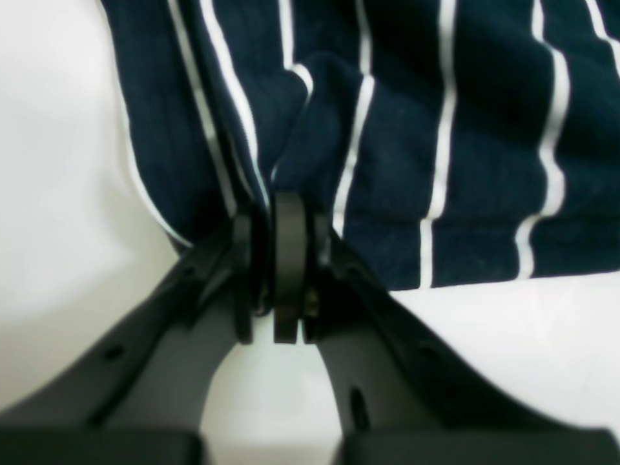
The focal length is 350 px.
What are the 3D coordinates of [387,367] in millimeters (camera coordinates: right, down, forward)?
(14, 24, 65)

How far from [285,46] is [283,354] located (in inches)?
4.42

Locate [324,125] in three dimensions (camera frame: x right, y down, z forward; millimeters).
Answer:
(5, -39, 129)

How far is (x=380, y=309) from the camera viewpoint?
73 millimetres

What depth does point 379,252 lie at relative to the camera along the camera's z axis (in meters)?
0.14

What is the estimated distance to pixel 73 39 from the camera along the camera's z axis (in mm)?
119

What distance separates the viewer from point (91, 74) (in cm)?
11.9

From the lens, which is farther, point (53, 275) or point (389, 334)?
point (53, 275)

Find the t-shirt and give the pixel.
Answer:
(438,128)

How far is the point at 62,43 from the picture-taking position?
0.390 feet

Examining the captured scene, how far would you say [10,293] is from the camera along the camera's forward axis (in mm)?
124

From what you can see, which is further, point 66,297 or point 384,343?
point 66,297

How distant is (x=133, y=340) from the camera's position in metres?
0.06

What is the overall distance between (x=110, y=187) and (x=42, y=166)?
29 millimetres

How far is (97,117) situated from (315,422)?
13.5cm

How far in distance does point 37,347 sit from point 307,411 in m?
0.10

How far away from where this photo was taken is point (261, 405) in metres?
0.13
